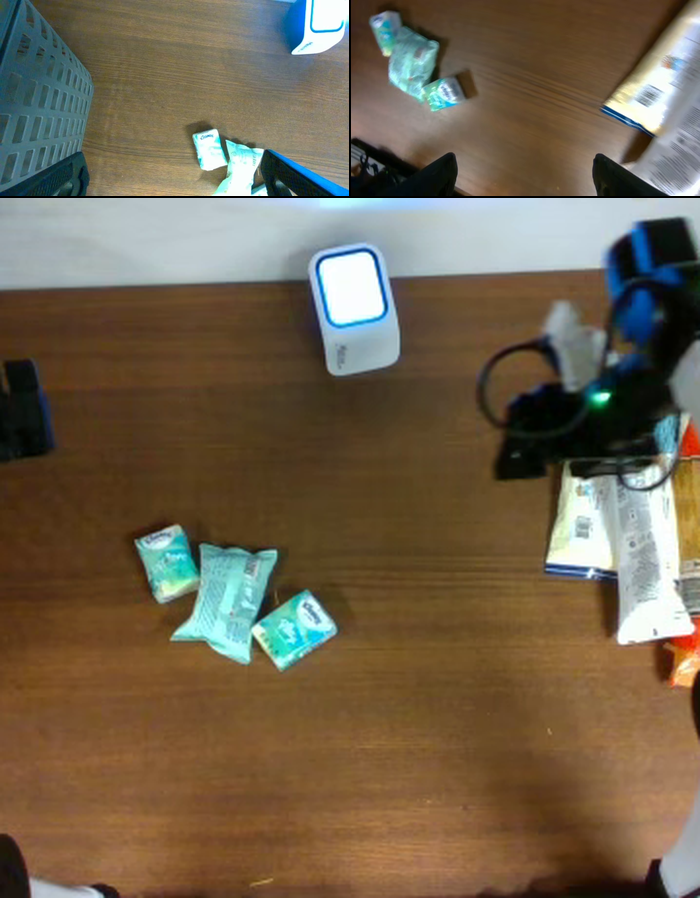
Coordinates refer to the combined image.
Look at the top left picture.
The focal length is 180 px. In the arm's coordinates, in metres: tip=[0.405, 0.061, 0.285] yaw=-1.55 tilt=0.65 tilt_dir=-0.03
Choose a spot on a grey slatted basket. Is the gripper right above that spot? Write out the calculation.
Grey slatted basket: pixel (37, 109)
Where the gripper would land: (168, 139)
Gap right in the image ≈ -0.154 m
Gap up in the image ≈ 0.039 m
Image right, in the arm's axes = (cos(yaw), sin(yaw)) = (cos(-1.55), sin(-1.55)) = (0.021, -1.000)
Image up, in the arm's axes = (-sin(yaw), cos(yaw)) = (1.000, 0.021)
Move = gap right · image right + gap up · image up = -0.154 · (0.021, -1.000) + 0.039 · (1.000, 0.021) = (0.036, 0.155) m
Target = tip + move = (0.405, 0.061) + (0.036, 0.155) = (0.441, 0.216) m
Distance to move = √(0.036² + 0.155²) = 0.159 m
Lined up (within 0.02 m)? 0.159 ≥ 0.02, so no
